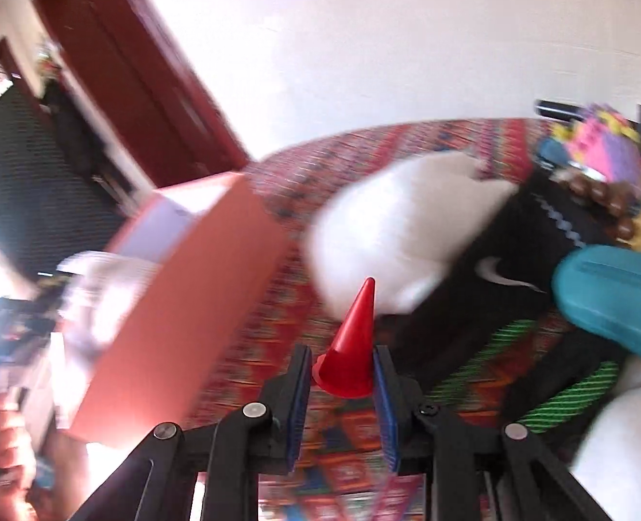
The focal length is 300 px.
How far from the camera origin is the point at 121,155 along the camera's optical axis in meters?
1.28

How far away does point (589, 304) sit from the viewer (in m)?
0.12

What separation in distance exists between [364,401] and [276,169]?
498 millimetres

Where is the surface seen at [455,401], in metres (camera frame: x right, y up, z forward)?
(0.090, -0.094, 0.168)

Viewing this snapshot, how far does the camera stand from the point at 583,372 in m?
0.11

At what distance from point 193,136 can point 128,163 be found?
400 mm

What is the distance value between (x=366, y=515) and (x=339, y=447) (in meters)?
0.06

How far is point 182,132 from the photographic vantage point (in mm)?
1382

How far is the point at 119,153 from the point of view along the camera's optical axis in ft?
4.17

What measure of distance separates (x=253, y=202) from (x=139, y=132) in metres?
1.40

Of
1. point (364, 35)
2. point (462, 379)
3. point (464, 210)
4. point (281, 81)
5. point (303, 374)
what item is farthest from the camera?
point (281, 81)

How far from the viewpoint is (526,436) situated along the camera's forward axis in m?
0.05

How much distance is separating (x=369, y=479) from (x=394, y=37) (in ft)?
2.04

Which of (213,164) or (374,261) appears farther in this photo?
(213,164)

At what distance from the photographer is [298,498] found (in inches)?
6.64

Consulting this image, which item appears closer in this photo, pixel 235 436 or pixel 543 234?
pixel 235 436

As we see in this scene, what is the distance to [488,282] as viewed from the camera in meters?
0.19

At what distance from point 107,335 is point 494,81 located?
2.428 feet

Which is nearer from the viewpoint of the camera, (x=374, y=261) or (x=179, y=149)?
(x=374, y=261)

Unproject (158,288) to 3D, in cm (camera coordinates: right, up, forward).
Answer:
(-14.4, -2.3, 23.4)

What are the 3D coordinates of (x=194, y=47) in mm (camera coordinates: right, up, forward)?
(-349, 582, 602)

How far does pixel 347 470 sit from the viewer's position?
172mm

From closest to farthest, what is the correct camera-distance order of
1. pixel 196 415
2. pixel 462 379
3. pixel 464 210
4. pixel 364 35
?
1. pixel 462 379
2. pixel 464 210
3. pixel 196 415
4. pixel 364 35
